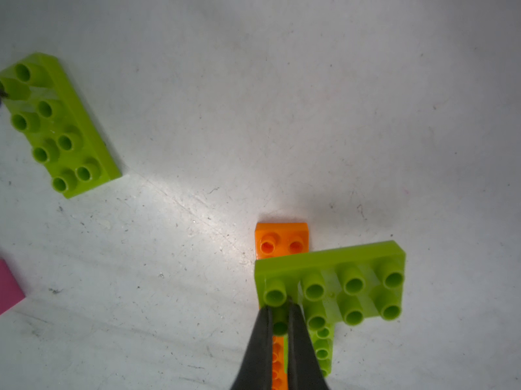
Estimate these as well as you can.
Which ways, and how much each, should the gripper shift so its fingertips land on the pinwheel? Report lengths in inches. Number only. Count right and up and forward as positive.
0.8, 0.8, 0.3
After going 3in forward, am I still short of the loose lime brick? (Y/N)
N
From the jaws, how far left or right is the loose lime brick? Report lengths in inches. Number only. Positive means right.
-4.6
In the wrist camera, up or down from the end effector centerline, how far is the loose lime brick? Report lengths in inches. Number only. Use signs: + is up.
2.7
